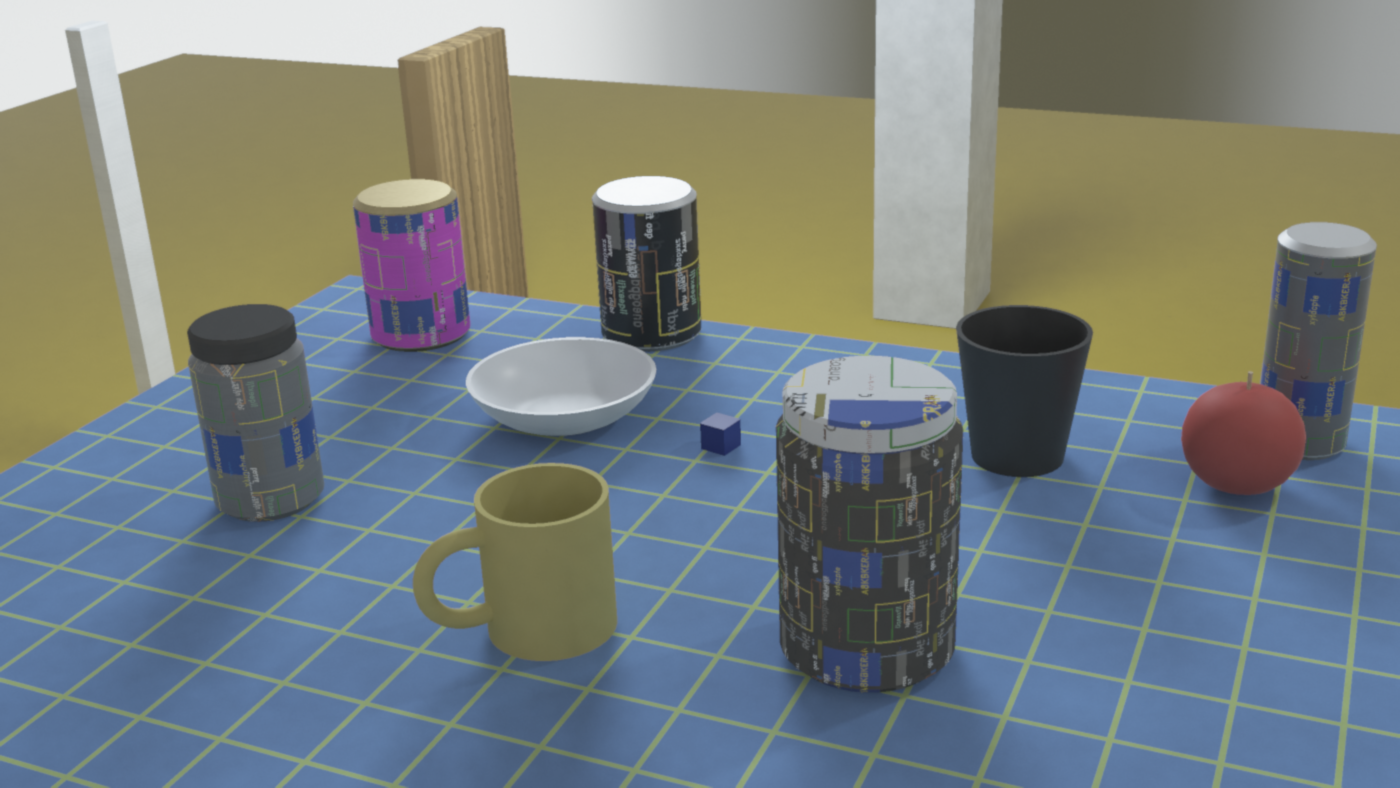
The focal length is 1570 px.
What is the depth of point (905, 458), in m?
0.688
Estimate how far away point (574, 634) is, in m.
0.772
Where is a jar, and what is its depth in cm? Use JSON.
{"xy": [868, 522], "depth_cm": 69.6}
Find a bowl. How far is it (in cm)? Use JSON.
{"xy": [561, 384], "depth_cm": 106.4}
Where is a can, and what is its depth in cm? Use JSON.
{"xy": [1319, 327], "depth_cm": 89.9}
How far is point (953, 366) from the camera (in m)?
1.083
